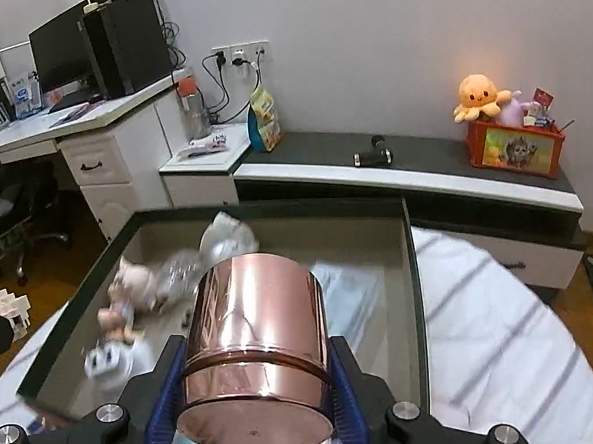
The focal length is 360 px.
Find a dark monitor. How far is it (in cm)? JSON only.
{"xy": [57, 44], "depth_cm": 126.9}
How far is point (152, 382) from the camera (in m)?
0.09
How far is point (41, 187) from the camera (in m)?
1.68
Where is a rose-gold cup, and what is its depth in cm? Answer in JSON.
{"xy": [256, 378], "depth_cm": 8.1}
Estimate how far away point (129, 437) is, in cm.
7.0
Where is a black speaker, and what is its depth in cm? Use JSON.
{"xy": [128, 51], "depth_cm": 108.6}
